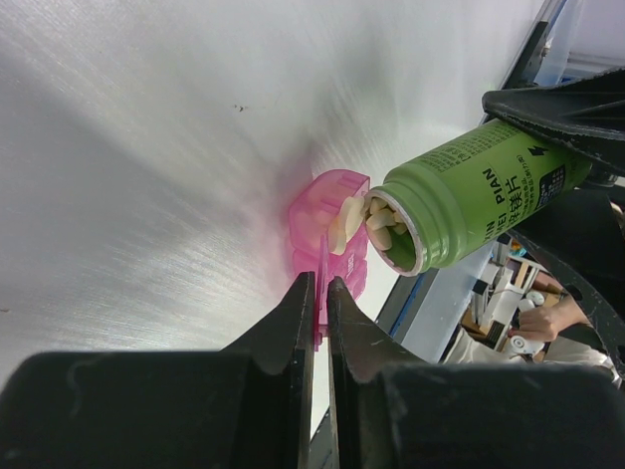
the spot at (479, 79) vs the spot at (41, 210) farther: The spot at (479, 79)
the spot at (254, 163) depth estimate: 0.147 metres
the spot at (485, 149) range from camera: 0.162 metres
3D distance between the spot at (485, 149) and the spot at (267, 195): 0.093 metres
